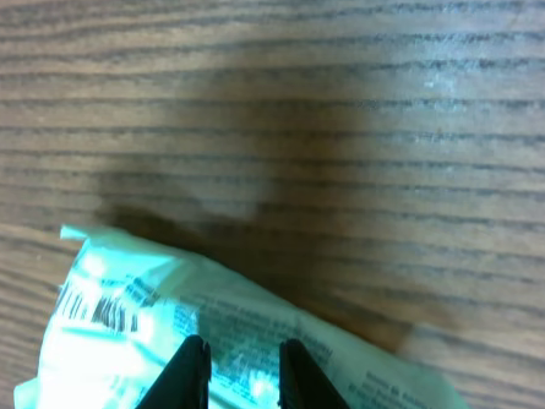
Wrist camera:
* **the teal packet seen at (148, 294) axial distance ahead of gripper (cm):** 1
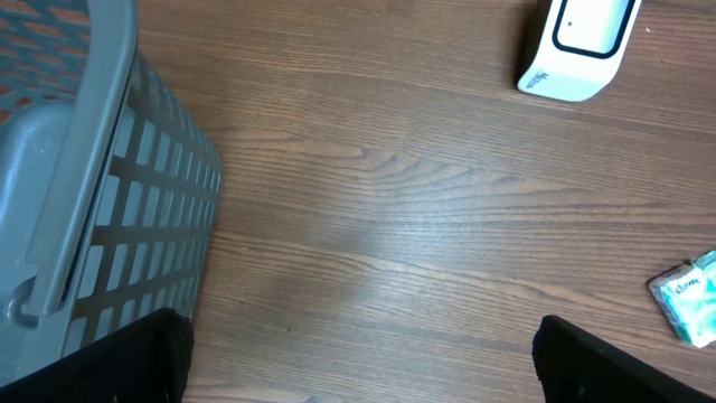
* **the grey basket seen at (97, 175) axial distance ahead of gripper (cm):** 6
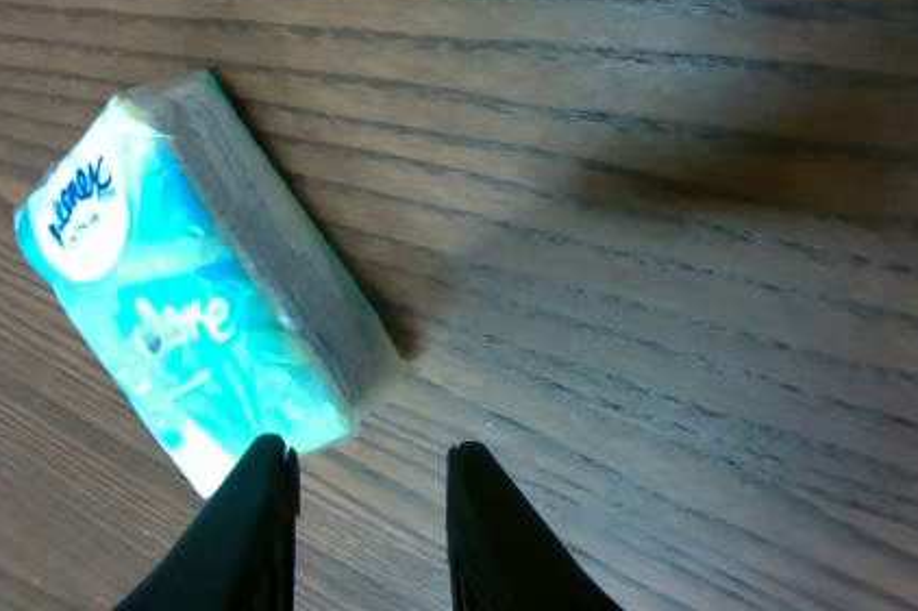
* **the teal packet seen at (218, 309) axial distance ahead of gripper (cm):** 3
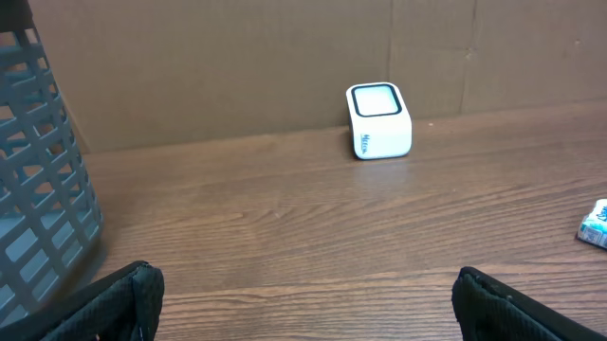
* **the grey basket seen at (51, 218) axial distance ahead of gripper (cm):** 16
